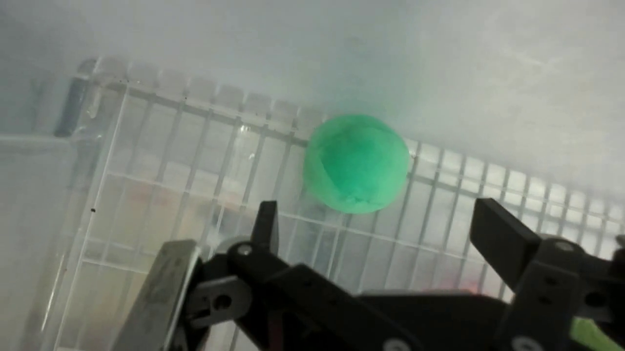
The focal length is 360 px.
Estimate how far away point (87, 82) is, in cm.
24.1
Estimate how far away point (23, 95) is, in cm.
23.0
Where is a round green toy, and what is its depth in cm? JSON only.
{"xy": [356, 165], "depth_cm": 20.0}
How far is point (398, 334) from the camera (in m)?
0.072
